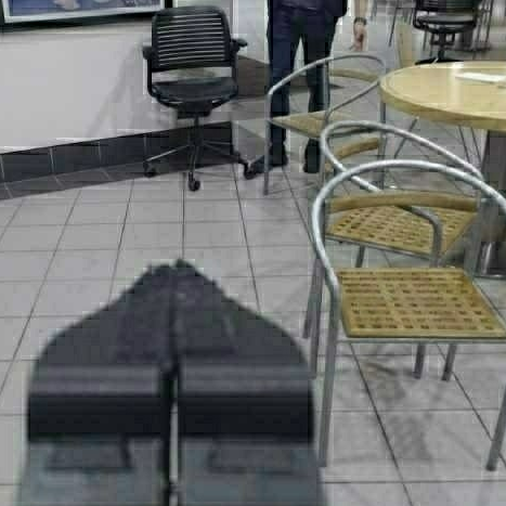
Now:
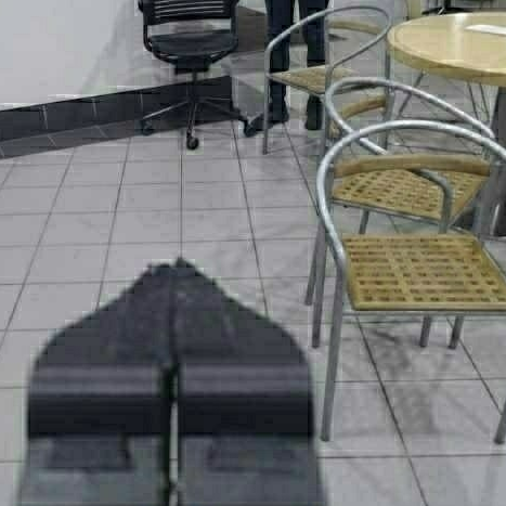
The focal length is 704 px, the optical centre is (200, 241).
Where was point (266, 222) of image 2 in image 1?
[265, 260]
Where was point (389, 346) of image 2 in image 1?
[384, 377]
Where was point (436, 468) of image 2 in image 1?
[429, 493]
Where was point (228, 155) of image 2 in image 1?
[228, 196]
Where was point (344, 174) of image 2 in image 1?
[337, 210]
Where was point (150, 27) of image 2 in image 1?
[154, 74]
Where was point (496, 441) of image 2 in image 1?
[488, 467]
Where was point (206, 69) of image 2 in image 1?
[207, 114]
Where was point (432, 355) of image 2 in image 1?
[426, 387]
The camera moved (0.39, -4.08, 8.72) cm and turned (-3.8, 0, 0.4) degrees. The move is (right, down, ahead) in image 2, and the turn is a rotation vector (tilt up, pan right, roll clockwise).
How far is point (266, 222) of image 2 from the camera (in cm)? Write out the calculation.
Match in image 1: (265, 260)
Lens distortion: small
Without the rotation = (265, 260) rotated by (3.8, 0, -0.4) degrees = (265, 213)
Parallax in y = 213 - 222 = -9 px, too small to triangulate
Depth by eye ~ 273.7 cm
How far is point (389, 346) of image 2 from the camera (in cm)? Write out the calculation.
Match in image 1: (384, 377)
Lens distortion: small
Without the rotation = (384, 377) rotated by (3.8, 0, -0.4) degrees = (383, 328)
Parallax in y = 328 - 346 = -18 px
Pixels from centre = 328 - 241 = 87 px
Depth = (focal length * move down - pixels from centre * move ahead) / parallax = (704 * (-4.08) - 87 * 8.72) / (-18) = (-2872.32 - 758.64) / (-18) = -3630.96 / (-18) = 201.7 cm
